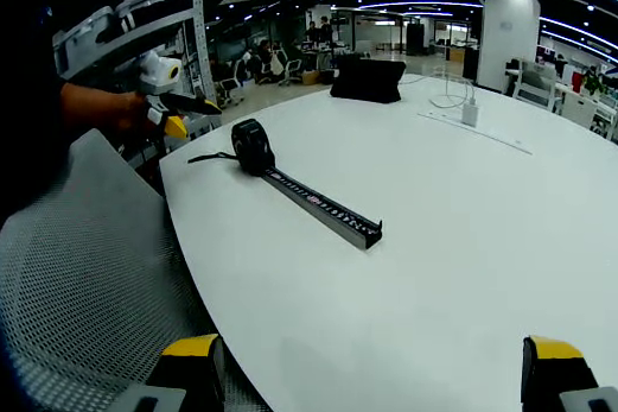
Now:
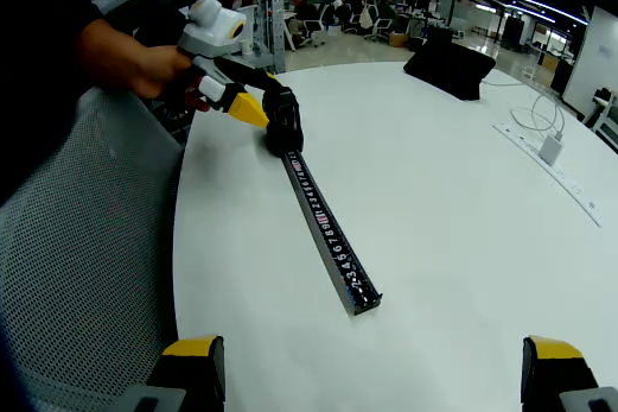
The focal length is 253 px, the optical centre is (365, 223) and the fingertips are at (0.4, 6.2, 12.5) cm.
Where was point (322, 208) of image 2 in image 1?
[311, 194]
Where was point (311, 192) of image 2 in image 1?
[296, 187]
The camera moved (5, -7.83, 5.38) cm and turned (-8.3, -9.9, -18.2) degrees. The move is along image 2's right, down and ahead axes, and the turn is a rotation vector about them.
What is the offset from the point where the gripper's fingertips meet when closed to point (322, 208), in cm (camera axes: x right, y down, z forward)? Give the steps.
Same point in image 1: (311, 194)
Lens distortion: small
Without the rotation = (311, 194) rotated by (8.3, 9.9, 18.2) degrees = (372, 148)
Parallax in y = 148 − 208 = -60 px
Pixels from centre = 148 − 223 = -75 px
Depth = (focal length × move down − pixels from centre × move ahead) ÷ parallax = (253 × (-7.83) − (-75) × 5.38) ÷ (-60) = (-1980.99 − (-403.5)) ÷ (-60) = -1577.49 ÷ (-60) = 26.3 cm
Right of the camera = (x − centre x) × depth ÷ focal length = (322 − 365) × 26.3 ÷ 253 = -4.5 cm
Down from the camera = (y − centre y) × depth ÷ focal length = (208 − 223) × 26.3 ÷ 253 = -1.6 cm
Offset = (right, down, depth) − fingertips = (-4.5, -1.6, 26.3) − (0.4, 6.2, 12.5) = (-4.9, -7.8, 13.8) cm
Between the fingers? no
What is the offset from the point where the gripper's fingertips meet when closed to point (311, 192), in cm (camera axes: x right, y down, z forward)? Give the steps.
Same point in image 1: (296, 187)
Lens distortion: small
Without the rotation = (296, 187) rotated by (8.3, 9.9, 18.2) degrees = (359, 137)
Parallax in y = 137 − 192 = -55 px
Pixels from centre = 137 − 223 = -86 px
Depth = (focal length × move down − pixels from centre × move ahead) ÷ parallax = (253 × (-7.83) − (-86) × 5.38) ÷ (-55) = (-1980.99 − (-462.68)) ÷ (-55) = -1518.31 ÷ (-55) = 27.6 cm
Right of the camera ≈ -6.1 cm
Down from the camera ≈ -3.4 cm
Offset = (right, down, depth) − fingertips = (-6.1, -3.4, 27.6) − (0.4, 6.2, 12.5) = (-6.5, -9.6, 15.1) cm
Between the fingers? no
